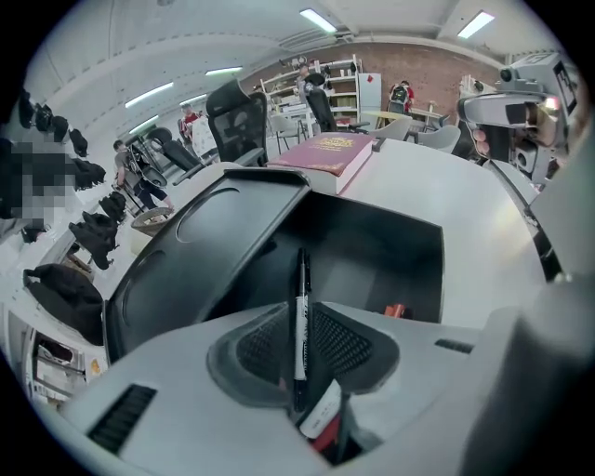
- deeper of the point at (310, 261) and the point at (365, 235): point at (310, 261)
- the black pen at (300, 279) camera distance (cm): 12
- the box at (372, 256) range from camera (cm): 14
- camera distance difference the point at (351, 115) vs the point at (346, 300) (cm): 290
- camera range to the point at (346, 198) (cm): 12
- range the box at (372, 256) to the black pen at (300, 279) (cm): 8
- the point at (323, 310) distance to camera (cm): 9
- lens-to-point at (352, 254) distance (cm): 14
